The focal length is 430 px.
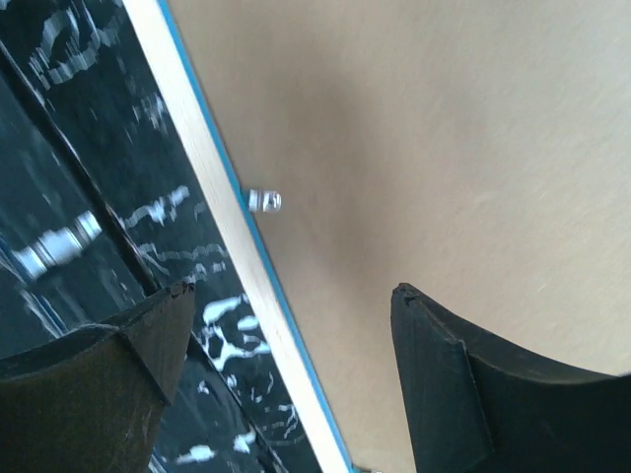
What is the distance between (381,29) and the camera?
0.18m

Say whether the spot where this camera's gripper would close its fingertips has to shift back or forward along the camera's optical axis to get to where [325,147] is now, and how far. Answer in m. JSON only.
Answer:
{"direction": "forward", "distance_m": 0.049}

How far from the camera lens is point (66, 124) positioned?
0.709 feet

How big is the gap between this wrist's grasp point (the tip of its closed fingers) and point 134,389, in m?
0.06

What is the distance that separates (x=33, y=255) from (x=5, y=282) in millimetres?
27

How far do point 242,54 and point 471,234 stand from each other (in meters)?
0.13

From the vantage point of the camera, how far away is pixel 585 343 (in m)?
0.22

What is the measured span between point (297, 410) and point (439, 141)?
0.574 ft

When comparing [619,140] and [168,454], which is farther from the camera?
[168,454]

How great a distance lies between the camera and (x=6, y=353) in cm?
26.7

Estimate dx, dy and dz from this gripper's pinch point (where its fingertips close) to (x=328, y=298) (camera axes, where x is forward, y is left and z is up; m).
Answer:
(0.074, -0.016, -0.013)

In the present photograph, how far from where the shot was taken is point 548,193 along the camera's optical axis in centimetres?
19.3

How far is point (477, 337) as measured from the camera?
0.305ft

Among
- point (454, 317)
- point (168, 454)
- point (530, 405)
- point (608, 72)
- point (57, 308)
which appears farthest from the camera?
point (168, 454)

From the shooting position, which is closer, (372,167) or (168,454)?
(372,167)

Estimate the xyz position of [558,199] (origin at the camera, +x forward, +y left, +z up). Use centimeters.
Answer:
(19.4, -11.0, 1.7)

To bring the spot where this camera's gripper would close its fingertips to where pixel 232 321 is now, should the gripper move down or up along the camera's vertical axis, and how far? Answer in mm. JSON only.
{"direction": "down", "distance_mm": 29}

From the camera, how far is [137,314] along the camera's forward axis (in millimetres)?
106

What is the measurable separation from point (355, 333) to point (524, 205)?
10.4cm

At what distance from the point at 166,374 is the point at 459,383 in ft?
0.26

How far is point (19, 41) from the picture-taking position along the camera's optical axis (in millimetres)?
205

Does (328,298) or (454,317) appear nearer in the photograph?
(454,317)

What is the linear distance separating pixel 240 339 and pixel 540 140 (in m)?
0.18

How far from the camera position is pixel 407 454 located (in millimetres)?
250

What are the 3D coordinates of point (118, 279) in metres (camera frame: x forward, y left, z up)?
(0.244, 0.114, -0.025)

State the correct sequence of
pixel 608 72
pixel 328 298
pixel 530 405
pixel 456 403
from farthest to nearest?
1. pixel 328 298
2. pixel 608 72
3. pixel 456 403
4. pixel 530 405

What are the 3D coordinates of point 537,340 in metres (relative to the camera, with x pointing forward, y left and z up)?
(0.218, -0.114, -0.053)
